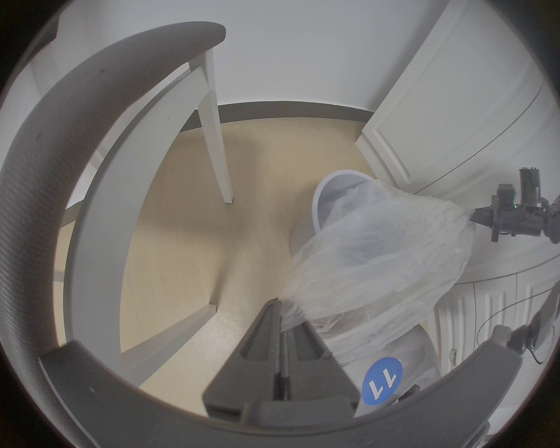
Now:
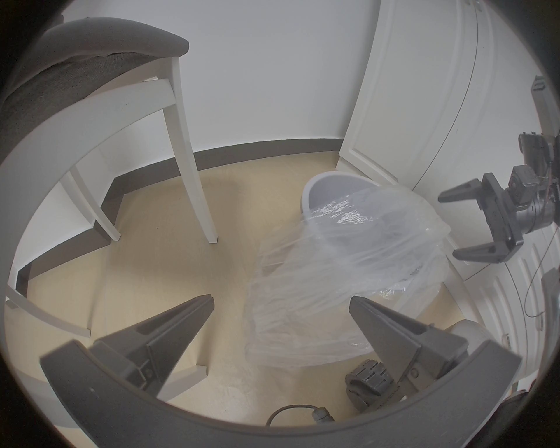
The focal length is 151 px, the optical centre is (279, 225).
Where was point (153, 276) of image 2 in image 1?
[174, 229]
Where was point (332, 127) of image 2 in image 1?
[362, 98]
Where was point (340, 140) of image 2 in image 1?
[369, 113]
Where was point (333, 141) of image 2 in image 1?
[360, 113]
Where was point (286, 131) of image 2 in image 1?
[313, 94]
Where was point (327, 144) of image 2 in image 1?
[353, 113]
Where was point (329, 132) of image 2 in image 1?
[358, 102]
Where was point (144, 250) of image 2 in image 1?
[164, 205]
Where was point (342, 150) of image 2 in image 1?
[366, 128]
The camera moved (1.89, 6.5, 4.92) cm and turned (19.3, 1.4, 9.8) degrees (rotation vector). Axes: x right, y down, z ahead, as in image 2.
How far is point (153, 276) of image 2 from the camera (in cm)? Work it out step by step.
In image 1: (174, 229)
Lens distortion: too large to triangulate
Estimated depth ≈ 32.0 cm
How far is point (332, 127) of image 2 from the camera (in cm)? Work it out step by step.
In image 1: (362, 98)
Lens distortion: too large to triangulate
Estimated depth ≈ 80.1 cm
